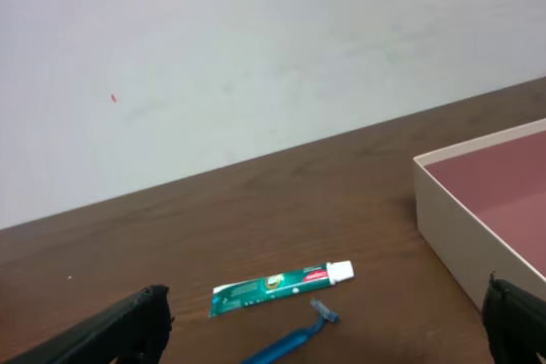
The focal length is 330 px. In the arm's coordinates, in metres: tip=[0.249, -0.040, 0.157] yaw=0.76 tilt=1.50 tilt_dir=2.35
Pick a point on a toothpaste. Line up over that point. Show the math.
Toothpaste: at (247, 293)
Spot straight below the gripper: below the picture
Gap right in the picture: about -0.102 m
Gap up in the picture: about 0.156 m
Picture right, in the arm's axes = (cos(yaw), sin(yaw)) = (cos(0.76), sin(0.76)) = (0.725, 0.689)
Picture up, in the arm's axes = (-sin(yaw), cos(yaw)) = (-0.689, 0.725)
Move = gap right * picture right + gap up * picture up = -0.102 * (0.725, 0.689) + 0.156 * (-0.689, 0.725) = (-0.181, 0.043) m
New position = tip + move = (0.249, -0.040) + (-0.181, 0.043) = (0.068, 0.003) m
Length of the move = sqrt((-0.181)^2 + 0.043^2) = 0.186 m
Already lined up (within 0.02 m)? 0.186 >= 0.02, so no
